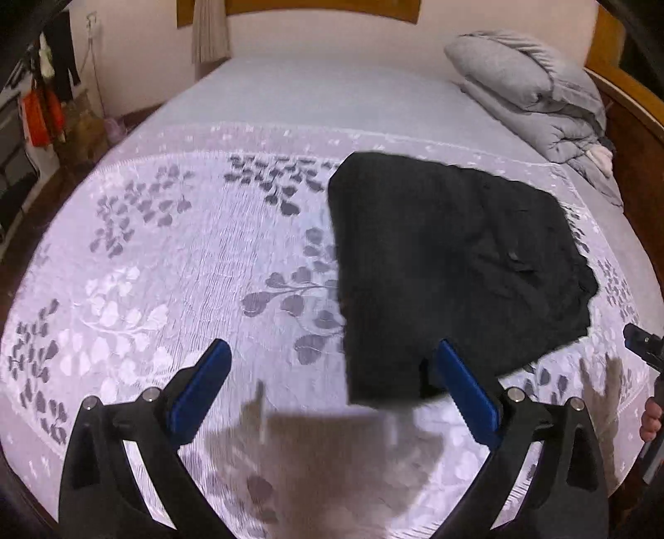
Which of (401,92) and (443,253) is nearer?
(443,253)

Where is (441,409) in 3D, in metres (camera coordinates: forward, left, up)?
(0.179, -0.090, -0.111)

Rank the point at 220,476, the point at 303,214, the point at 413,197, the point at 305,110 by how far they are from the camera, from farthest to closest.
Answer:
the point at 305,110 → the point at 303,214 → the point at 413,197 → the point at 220,476

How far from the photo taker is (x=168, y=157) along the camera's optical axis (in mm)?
351

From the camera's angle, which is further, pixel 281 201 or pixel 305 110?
pixel 305 110

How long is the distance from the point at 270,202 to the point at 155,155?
0.296 metres

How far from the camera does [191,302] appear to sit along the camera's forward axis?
0.687 feet

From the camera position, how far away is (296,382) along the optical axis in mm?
183

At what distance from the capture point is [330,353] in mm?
200

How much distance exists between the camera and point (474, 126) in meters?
0.607

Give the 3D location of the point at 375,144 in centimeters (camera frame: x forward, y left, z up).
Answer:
(43.5, -8.0, 24.8)

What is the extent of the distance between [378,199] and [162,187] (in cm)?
31.1

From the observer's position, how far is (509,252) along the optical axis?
190 millimetres

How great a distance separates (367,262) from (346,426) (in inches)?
4.84

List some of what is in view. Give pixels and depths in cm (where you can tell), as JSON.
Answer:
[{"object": "headboard", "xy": [324, 6]}, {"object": "bed", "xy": [290, 95], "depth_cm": 56.9}]

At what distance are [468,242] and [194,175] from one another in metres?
0.363

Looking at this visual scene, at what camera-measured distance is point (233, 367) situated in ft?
0.598

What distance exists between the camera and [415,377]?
0.465ft
